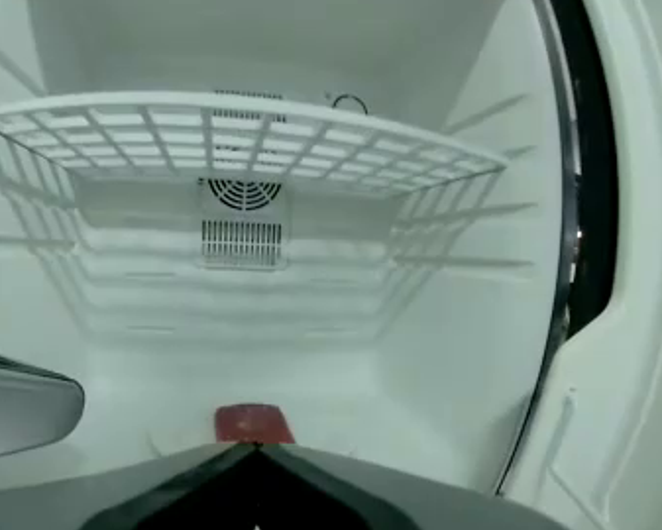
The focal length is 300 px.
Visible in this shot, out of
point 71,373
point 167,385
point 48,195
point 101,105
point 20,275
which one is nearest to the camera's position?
point 101,105

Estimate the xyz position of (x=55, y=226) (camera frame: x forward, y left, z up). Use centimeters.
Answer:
(19.1, 23.6, 4.1)

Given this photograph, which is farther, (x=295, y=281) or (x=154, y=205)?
(x=295, y=281)

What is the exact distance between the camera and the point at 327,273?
344 mm

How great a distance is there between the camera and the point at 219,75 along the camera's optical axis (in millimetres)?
286

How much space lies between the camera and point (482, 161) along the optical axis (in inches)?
8.40

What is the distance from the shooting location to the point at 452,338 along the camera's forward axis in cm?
25.3

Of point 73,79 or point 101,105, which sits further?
point 73,79

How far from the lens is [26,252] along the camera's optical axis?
14.9 cm

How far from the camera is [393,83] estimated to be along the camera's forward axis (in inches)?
13.00

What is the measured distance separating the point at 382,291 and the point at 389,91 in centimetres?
23.9

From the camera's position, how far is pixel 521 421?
0.18 m

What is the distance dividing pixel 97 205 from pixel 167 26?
0.628 feet

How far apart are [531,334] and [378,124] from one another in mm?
164

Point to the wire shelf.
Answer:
(246, 144)

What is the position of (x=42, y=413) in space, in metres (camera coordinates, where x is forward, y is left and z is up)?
(0.065, 0.099, -0.051)

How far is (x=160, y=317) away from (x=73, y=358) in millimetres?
102

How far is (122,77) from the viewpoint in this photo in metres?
0.24
